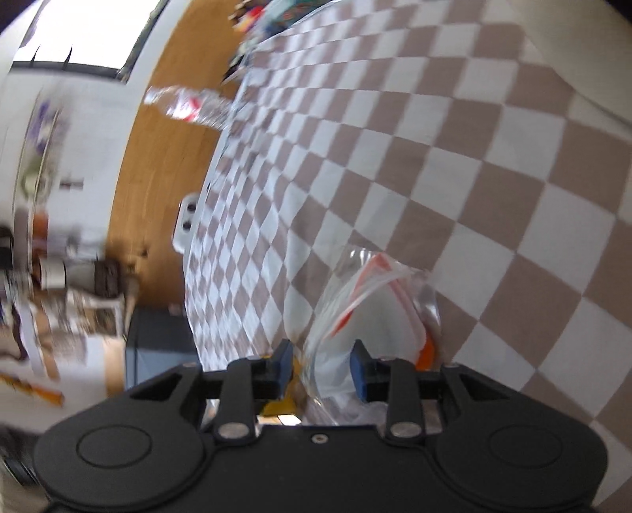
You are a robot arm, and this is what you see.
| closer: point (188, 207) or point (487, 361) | point (487, 361) |
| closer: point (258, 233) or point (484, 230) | point (484, 230) |
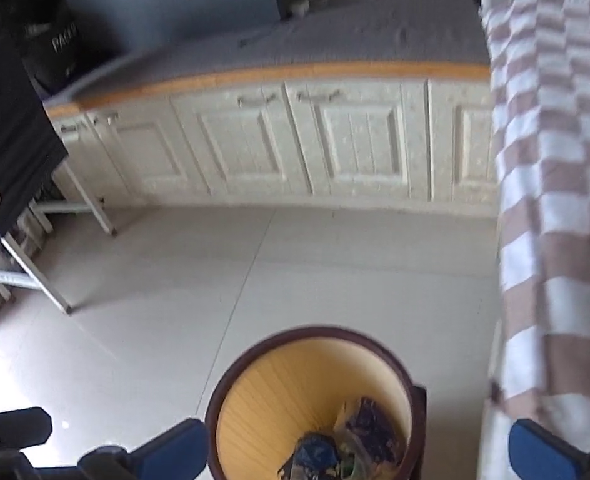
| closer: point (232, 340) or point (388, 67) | point (388, 67) |
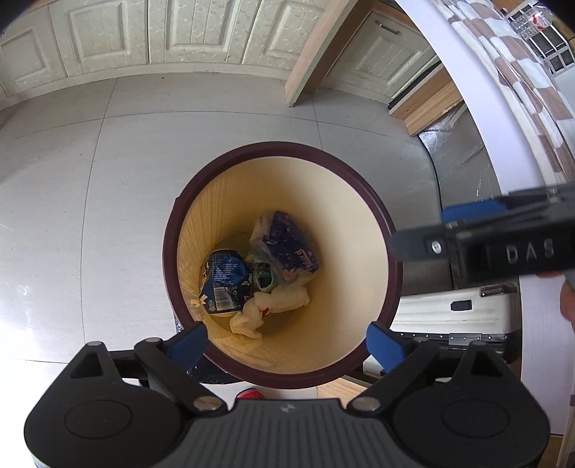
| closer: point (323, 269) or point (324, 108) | point (323, 269) |
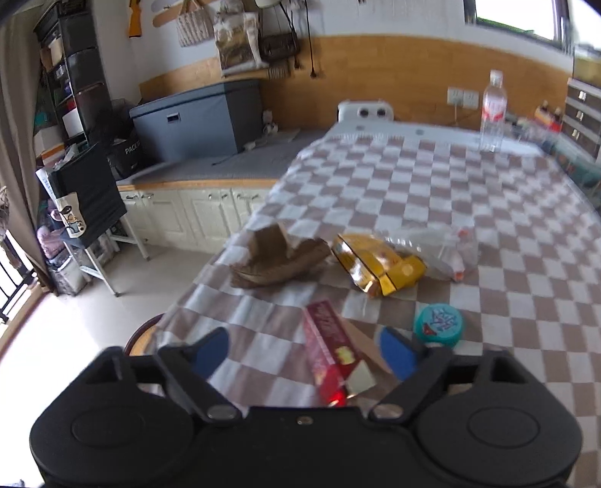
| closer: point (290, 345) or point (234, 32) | point (290, 345) |
